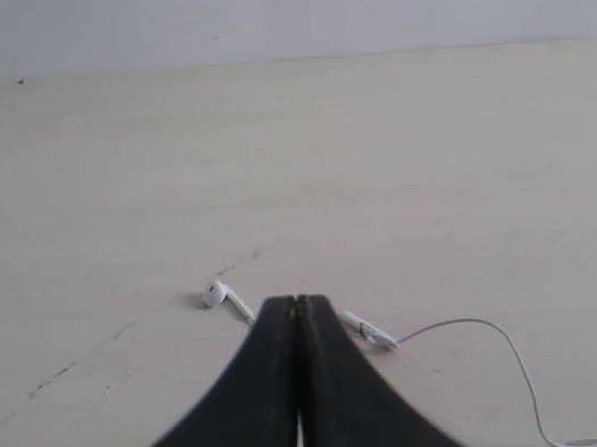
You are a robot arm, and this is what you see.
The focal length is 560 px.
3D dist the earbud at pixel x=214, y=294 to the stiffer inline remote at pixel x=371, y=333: 0.10m
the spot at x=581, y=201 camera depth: 0.43m
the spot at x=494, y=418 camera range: 0.29m
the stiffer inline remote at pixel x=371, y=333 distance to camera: 0.34m
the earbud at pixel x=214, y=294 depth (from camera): 0.36m
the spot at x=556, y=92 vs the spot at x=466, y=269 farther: the spot at x=556, y=92
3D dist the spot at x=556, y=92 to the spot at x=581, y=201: 0.19m
